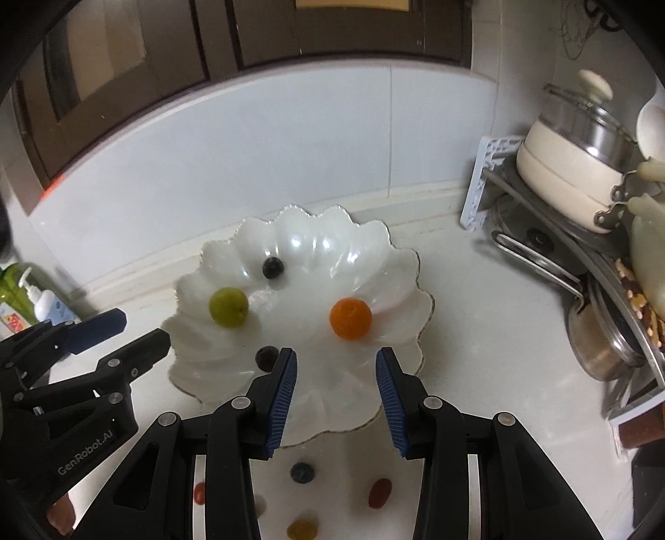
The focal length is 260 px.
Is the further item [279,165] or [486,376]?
[279,165]

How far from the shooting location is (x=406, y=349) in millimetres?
219

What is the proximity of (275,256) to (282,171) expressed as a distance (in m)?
0.12

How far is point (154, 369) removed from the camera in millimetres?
271

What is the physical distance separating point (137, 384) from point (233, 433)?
12.92 inches

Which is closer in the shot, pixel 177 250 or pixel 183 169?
pixel 183 169

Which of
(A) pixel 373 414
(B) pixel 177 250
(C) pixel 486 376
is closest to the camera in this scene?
(A) pixel 373 414

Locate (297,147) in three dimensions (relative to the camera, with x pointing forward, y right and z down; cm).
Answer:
(27.9, -4.8, -16.9)

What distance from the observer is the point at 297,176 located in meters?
0.31

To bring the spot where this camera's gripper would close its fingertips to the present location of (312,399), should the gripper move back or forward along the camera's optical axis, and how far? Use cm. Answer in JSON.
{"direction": "forward", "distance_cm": 10.7}

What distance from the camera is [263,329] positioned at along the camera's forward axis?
0.29 metres

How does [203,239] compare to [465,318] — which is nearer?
[465,318]

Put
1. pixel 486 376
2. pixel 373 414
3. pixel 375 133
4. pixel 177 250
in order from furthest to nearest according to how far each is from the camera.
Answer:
pixel 177 250
pixel 375 133
pixel 486 376
pixel 373 414

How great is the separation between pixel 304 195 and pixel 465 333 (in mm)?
276

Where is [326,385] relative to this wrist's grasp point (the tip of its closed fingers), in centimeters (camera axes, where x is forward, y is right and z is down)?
(11.7, -1.1, 6.5)

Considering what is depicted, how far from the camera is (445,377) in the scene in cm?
24.8

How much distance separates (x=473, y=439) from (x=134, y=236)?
430 mm

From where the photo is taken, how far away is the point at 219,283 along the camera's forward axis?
31.0 centimetres

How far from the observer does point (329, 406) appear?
219mm

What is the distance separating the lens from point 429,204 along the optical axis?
38.5 centimetres

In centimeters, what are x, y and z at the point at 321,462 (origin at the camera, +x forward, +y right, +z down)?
(20.5, -1.5, 17.2)

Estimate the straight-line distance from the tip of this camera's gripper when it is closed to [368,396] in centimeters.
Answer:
9.9

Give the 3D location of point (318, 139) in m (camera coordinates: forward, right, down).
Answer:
(0.279, -0.022, -0.179)

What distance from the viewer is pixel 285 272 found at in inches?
13.36

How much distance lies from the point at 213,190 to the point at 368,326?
25.5 cm

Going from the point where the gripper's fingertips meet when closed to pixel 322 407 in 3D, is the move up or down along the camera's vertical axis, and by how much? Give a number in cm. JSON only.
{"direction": "down", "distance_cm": 7.9}

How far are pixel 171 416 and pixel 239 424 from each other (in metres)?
0.03
